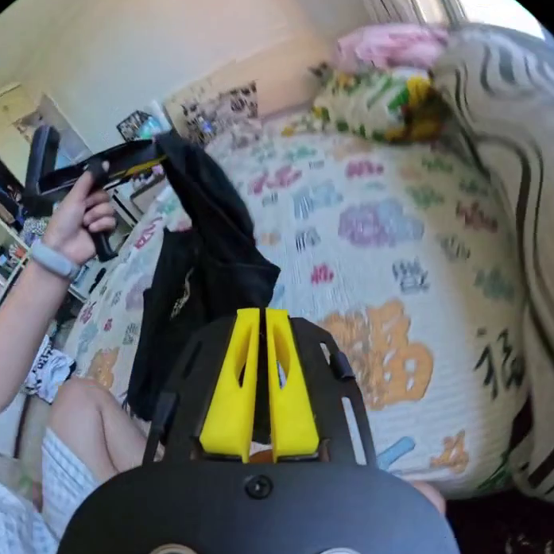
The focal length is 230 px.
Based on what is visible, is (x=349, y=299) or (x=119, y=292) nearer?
(x=349, y=299)

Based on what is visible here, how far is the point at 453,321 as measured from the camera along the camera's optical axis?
0.33 meters

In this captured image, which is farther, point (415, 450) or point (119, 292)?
point (119, 292)

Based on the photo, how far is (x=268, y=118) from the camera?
6.241 feet

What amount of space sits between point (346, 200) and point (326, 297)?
13.74 inches

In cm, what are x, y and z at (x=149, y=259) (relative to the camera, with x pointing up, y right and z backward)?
(9.1, -53.4, -86.7)

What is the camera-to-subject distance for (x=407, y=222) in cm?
51.6

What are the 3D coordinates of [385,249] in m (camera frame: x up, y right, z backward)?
(0.067, 0.243, -0.478)

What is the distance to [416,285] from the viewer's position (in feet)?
1.31

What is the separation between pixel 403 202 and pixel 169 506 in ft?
2.34

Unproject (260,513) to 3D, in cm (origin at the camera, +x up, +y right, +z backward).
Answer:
(-5.1, -0.3, -3.1)

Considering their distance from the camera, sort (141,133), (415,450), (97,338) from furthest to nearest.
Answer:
(141,133)
(97,338)
(415,450)

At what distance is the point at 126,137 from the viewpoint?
210.5 cm

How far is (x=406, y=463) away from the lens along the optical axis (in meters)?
0.21

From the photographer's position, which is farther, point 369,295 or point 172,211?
point 172,211

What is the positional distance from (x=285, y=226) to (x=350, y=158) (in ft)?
1.55

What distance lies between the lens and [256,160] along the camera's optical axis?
1.17 m

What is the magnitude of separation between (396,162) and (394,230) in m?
0.42

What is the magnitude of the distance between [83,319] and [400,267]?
1.27m

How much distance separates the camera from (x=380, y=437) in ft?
0.81

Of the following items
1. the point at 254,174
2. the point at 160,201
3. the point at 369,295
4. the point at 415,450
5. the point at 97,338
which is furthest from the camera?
the point at 160,201

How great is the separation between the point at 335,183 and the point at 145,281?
2.474 feet

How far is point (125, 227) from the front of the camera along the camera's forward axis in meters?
2.82
